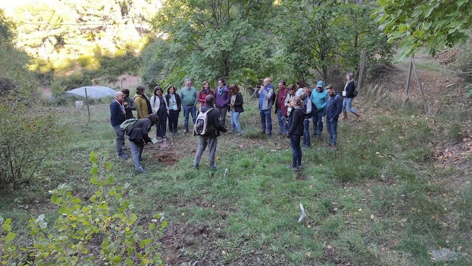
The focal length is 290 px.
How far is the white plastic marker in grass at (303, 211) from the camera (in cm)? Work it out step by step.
Endpoints: (301, 203), (299, 222)
Real size: about 30.5 cm
Size in the image = sqrt((301 - 299)^2 + (222 - 203)^2) = 19 px
Depth = focal length * real size / size in the image = 290 * 30.5 / 19 = 465.5 cm
